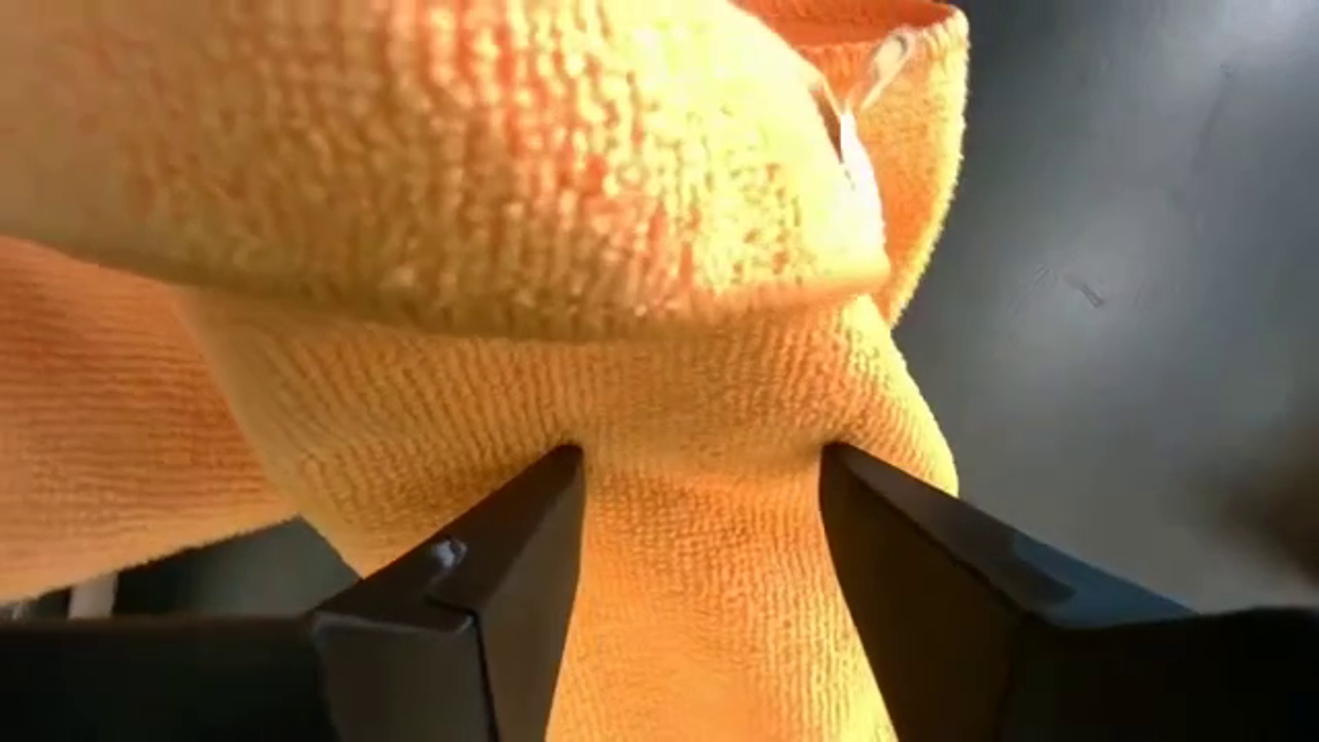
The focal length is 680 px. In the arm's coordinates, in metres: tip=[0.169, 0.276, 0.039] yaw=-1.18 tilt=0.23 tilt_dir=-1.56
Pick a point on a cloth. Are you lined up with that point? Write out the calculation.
Cloth: pixel (712, 518)
Going straight down, the gripper lands at: (720, 481)
Offset right in the picture ≈ -0.001 m
Offset up in the picture ≈ -0.007 m
Picture right, in the arm's axes = (cos(yaw), sin(yaw)) = (cos(-1.18), sin(-1.18)) = (0.381, -0.925)
Picture up, in the arm's axes = (-sin(yaw), cos(yaw)) = (0.925, 0.381)
Move = offset right · picture right + offset up · picture up = -0.001 · (0.381, -0.925) + (-0.007) · (0.925, 0.381) = (-0.007, -0.002) m
New position = tip + move = (0.169, 0.276) + (-0.007, -0.002) = (0.162, 0.274) m
Distance to move = √((-0.007)² + (-0.002)²) = 0.007 m
Lined up (within 0.02 m)? 0.007 < 0.02, so yes
